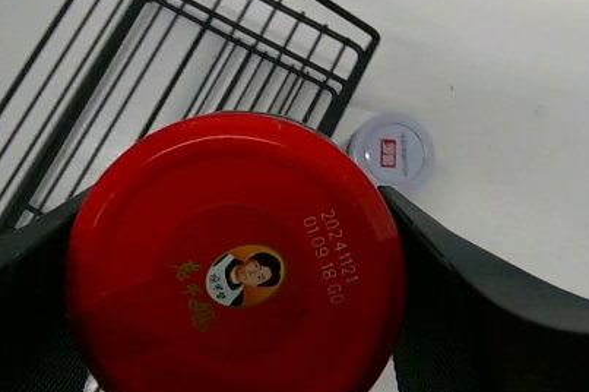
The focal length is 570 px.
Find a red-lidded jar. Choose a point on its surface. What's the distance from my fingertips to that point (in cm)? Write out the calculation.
Where the fingertips would meet: pixel (243, 193), depth: about 14.9 cm
Red-lidded jar: pixel (237, 275), depth: about 10.6 cm
Forward = object depth - fingertip depth = 10.6 - 14.9 = -4.3 cm
Right of the fingertips: about 0.0 cm
Down from the fingertips: about 1.0 cm
Total distance = sqrt(forward^2 + right^2 + down^2) = sqrt((-4.3)^2 + 0.0^2 + 1.0^2) = 4.4 cm
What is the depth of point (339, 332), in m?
0.11
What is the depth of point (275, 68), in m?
0.52
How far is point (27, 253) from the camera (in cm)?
9.6
